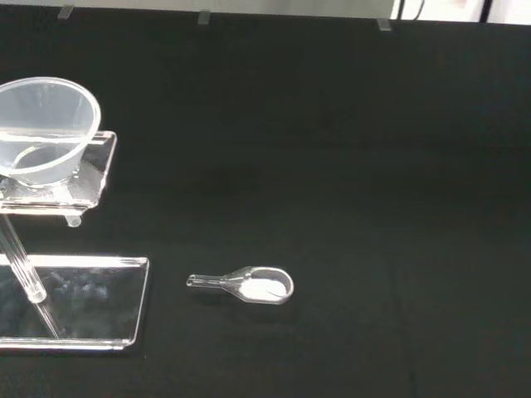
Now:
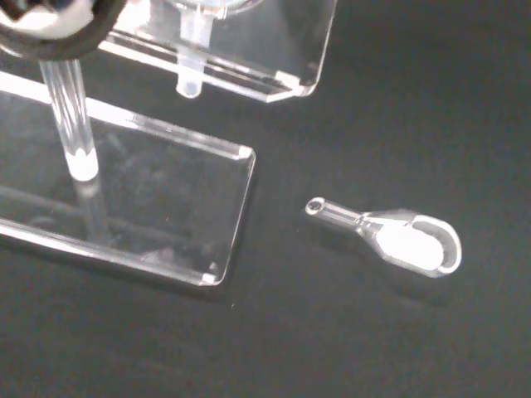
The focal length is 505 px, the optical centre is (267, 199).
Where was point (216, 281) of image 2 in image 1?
[130, 341]
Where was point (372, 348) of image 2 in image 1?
[244, 359]
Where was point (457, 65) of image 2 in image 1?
[281, 170]
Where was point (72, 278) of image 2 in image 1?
[37, 363]
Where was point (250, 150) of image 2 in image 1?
[145, 258]
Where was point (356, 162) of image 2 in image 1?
[219, 247]
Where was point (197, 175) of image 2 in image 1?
[112, 281]
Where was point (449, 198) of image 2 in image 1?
[286, 253]
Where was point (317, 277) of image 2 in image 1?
[200, 324]
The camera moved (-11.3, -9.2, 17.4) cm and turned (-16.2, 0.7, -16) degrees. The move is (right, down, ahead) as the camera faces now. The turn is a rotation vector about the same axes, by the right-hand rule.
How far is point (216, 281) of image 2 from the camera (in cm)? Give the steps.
Match in image 1: (130, 341)
Lens distortion: small
Without the rotation = (130, 341) rotated by (16.2, -0.7, 16) degrees = (114, 154)
Parallax in y = 154 − 281 = -127 px
Pixels from centre = 154 − 199 = -45 px
Depth = (focal length × move down − pixels from centre × move ahead) / parallax = (505 × (-9.2) − (-45) × 17.4) / (-127) = (-4646 − (-783)) / (-127) = -3863 / (-127) = 30.4 cm
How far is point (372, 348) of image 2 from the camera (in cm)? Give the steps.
Match in image 1: (244, 359)
Lens distortion: small
Without the rotation = (244, 359) rotated by (16.2, -0.7, 16) degrees = (217, 200)
Parallax in x = 217 − 372 = -155 px
Pixels from centre = 217 − 267 = -50 px
Depth = (focal length × move right − pixels from centre × move ahead) / parallax = (505 × (-11.3) − (-50) × 17.4) / (-155) = (-5706.5 − (-870)) / (-155) = -4836.5 / (-155) = 31.2 cm
